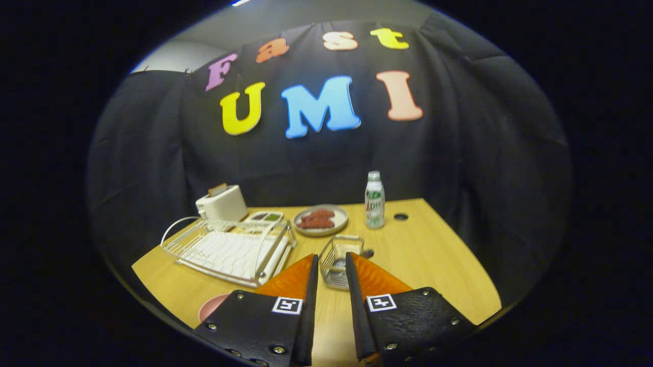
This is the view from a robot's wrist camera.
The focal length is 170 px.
[request] Please determine whether the plastic bottle at [374, 200] is closer to the camera than the little tray at [265, 217]. Reply YES or NO.
[reply] YES
[request] Where along the depth axis is the spot at [388, 162], counting from the camera?
[reply] 27.2 inches
[request] Estimate the real-world distance between the grey dish at [321, 220] and the plastic bottle at [374, 200].
[reply] 8.6 inches
[request] Tell me how far into the scene the grey dish at [321, 220] sits, measured from the camera.
[reply] 23.5 inches
[request] Say the depth of the white toaster at [223, 203].
[reply] 22.6 inches
[request] Order the spot at [384, 140] and the spot at [243, 244] by distance to the camera: which is closest?
[reply] the spot at [243, 244]
[request] Tell me the distance from the viewpoint to the spot at [420, 138].
[reply] 24.9 inches
